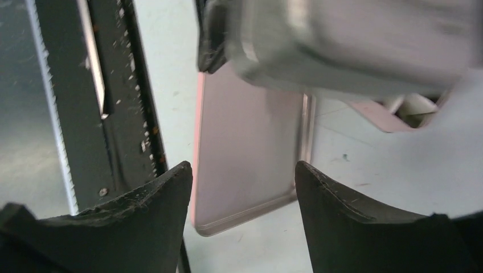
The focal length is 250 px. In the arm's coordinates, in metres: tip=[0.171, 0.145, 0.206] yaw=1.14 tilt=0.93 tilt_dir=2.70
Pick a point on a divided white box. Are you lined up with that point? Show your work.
Divided white box: at (407, 108)
Going straight down, the gripper lands at: (242, 158)
Error right in the picture: about 0.232 m
Error up in the picture: about 0.066 m
Picture right, in the arm's axes = (cos(yaw), sin(yaw)) = (cos(1.14), sin(1.14)) = (0.418, 0.909)
Picture up, in the arm's axes = (-sin(yaw), cos(yaw)) = (-0.909, 0.418)
Move = error right * picture right + error up * picture up = 0.232 * (0.418, 0.909) + 0.066 * (-0.909, 0.418) = (0.037, 0.238) m
New position = tip + move = (0.171, 0.145) + (0.037, 0.238) = (0.208, 0.383) m
Length of the move = sqrt(0.037^2 + 0.238^2) = 0.241 m
Lined up (within 0.02 m)? 0.241 >= 0.02, so no
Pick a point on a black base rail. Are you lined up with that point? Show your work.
Black base rail: at (122, 113)
Going straight down, the gripper lands at: (242, 158)
Error right in the picture: about -0.170 m
Error up in the picture: about 0.062 m
Picture right, in the arm's axes = (cos(yaw), sin(yaw)) = (cos(1.14), sin(1.14)) = (0.418, 0.909)
Picture up, in the arm's axes = (-sin(yaw), cos(yaw)) = (-0.909, 0.418)
Move = error right * picture right + error up * picture up = -0.170 * (0.418, 0.909) + 0.062 * (-0.909, 0.418) = (-0.127, -0.129) m
New position = tip + move = (0.171, 0.145) + (-0.127, -0.129) = (0.044, 0.016) m
Length of the move = sqrt((-0.127)^2 + (-0.129)^2) = 0.181 m
Lined up (within 0.02 m)? 0.181 >= 0.02, so no
